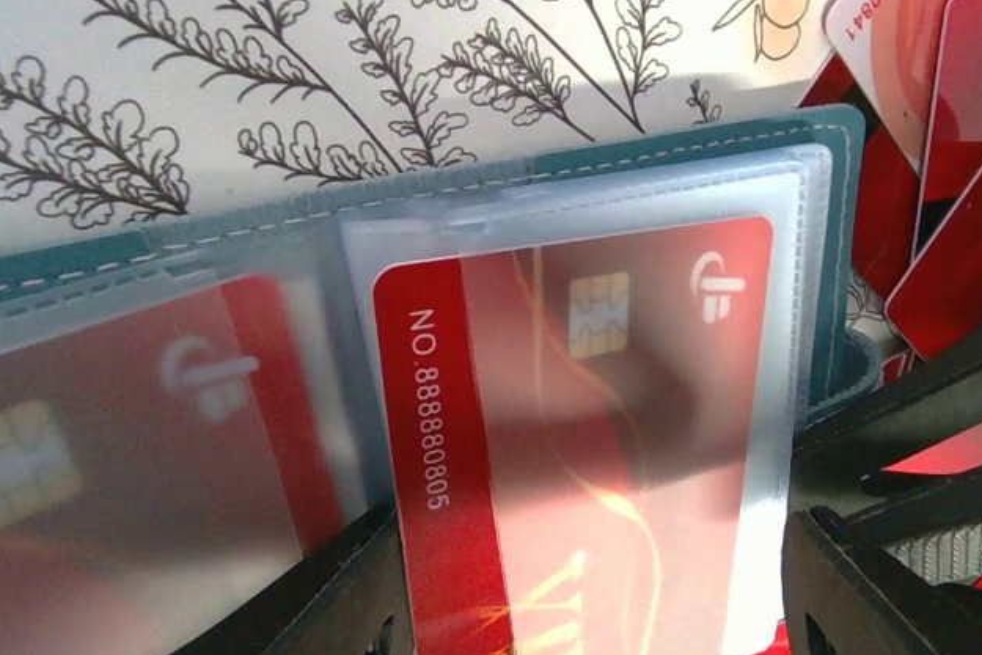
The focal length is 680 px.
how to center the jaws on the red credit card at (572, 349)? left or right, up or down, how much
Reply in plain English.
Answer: Go 0.4cm left and 2.9cm up.
